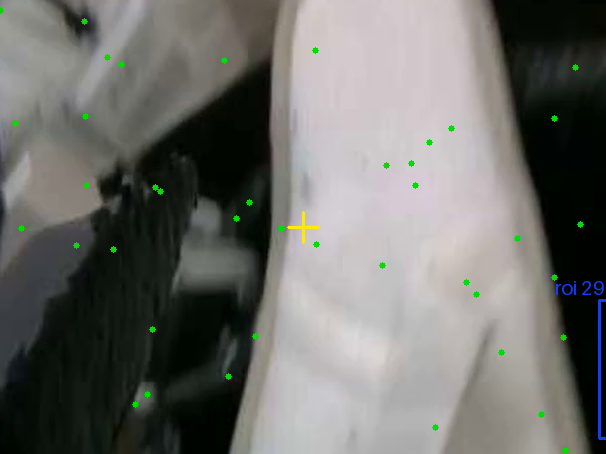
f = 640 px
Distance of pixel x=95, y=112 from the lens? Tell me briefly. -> Maybe 475 mm.
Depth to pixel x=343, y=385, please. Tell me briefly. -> Around 188 mm.
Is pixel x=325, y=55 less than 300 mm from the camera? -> yep
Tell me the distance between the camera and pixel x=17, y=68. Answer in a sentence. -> I'd estimate 453 mm.
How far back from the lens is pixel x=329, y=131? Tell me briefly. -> 214 mm, roughly.
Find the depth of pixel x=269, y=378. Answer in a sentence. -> I'd say 201 mm.
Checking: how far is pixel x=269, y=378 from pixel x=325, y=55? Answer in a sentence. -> The distance is about 86 mm.
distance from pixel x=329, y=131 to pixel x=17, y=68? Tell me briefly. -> 313 mm or so.
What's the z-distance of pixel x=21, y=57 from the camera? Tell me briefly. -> Roughly 451 mm.
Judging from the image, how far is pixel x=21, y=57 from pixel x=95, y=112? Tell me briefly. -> About 52 mm.
